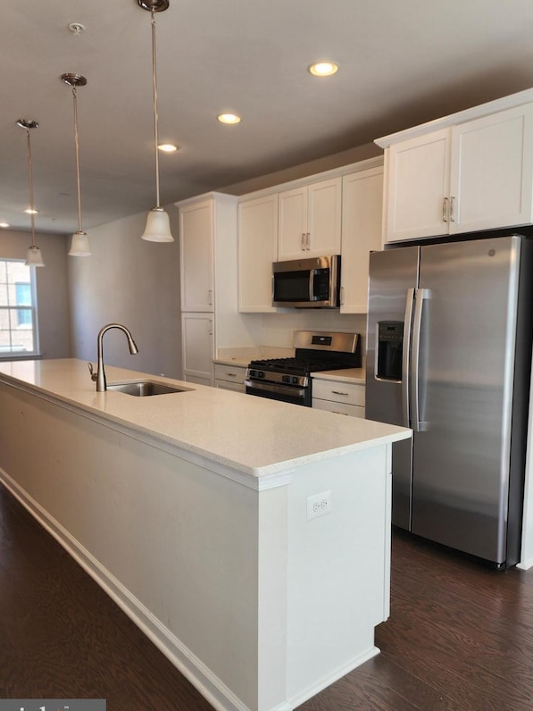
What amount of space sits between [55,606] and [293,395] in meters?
2.00

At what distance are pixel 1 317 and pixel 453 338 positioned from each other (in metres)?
7.82

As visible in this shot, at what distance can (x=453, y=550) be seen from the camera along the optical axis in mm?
2729

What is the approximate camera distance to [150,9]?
6.78 feet

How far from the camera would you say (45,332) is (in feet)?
28.2

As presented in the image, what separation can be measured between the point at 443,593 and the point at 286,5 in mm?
2680

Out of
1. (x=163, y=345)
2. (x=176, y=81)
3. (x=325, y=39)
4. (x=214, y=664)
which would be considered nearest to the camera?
(x=214, y=664)

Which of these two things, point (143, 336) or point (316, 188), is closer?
point (316, 188)

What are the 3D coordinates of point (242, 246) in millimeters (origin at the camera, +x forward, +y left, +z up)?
(4581, 221, 1004)

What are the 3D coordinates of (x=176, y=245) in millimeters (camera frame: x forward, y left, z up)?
(5871, 1060, 1297)

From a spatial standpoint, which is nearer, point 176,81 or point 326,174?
point 176,81

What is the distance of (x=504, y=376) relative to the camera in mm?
2412

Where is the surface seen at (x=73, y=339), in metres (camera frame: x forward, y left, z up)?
(8.73, 3.37, 0.27)

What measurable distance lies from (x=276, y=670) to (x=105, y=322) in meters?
6.54

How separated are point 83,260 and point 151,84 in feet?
19.4

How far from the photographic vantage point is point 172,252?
19.5ft

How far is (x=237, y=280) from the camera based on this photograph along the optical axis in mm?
4677

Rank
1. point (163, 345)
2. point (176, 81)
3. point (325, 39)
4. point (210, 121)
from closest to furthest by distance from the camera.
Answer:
point (325, 39) → point (176, 81) → point (210, 121) → point (163, 345)

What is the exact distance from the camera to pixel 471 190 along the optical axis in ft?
8.50

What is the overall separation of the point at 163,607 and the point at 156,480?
19.5 inches

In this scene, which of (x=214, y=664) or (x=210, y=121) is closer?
(x=214, y=664)

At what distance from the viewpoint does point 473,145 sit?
2570 mm

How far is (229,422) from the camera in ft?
6.33
